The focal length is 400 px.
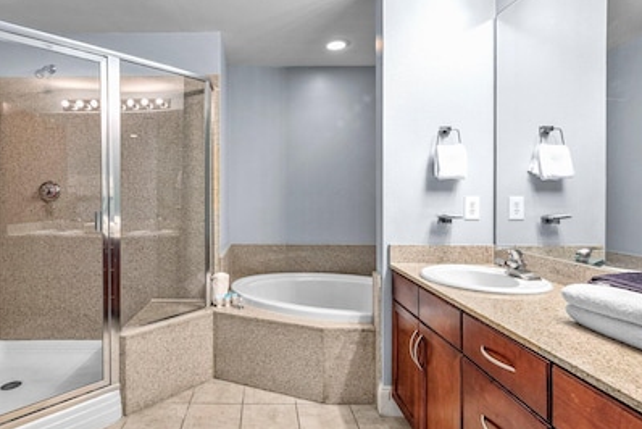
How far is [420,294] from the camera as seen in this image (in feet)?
6.06

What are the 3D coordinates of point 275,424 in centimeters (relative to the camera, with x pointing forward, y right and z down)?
(203, -25, 107)

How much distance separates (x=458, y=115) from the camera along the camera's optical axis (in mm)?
2247

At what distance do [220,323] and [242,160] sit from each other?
153cm

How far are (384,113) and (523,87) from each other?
0.63 m

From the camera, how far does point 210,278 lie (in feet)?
8.49

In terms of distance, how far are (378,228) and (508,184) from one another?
670 mm

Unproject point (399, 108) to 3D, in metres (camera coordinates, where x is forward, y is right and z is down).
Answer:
(2.21, 0.39, -0.57)

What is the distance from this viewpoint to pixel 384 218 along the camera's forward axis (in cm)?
222

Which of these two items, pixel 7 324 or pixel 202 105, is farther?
pixel 202 105

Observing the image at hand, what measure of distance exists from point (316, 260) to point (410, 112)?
5.59 ft

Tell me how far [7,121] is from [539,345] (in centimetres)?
268

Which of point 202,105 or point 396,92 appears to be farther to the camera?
point 202,105

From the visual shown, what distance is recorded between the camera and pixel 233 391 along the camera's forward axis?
234cm

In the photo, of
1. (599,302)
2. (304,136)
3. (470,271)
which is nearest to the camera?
(599,302)

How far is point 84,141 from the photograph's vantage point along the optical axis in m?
2.06

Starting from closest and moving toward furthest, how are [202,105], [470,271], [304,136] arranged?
[470,271]
[202,105]
[304,136]

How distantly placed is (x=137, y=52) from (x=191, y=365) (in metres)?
2.15

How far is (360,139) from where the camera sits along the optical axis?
3555 mm

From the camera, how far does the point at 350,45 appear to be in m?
3.06

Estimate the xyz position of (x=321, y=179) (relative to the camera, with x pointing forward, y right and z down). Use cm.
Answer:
(354, -3, -31)

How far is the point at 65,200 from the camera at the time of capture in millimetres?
2078
